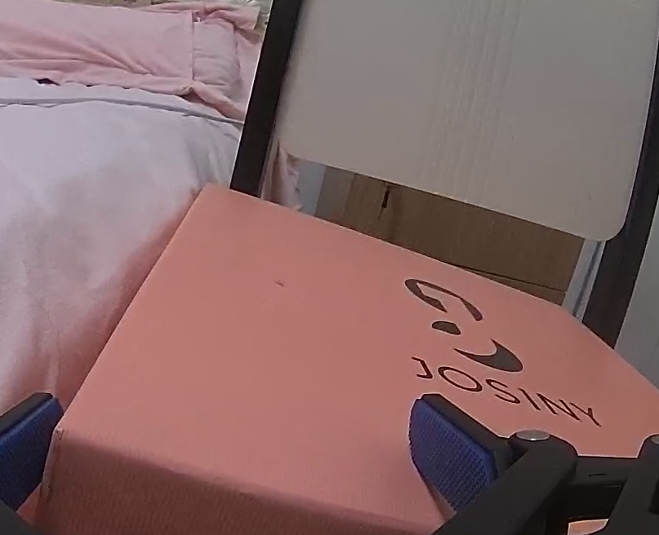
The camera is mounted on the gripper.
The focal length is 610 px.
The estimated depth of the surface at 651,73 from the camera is 17.4 inches.
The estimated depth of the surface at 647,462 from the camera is 3.5 inches.
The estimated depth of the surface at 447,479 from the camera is 4.9 inches.
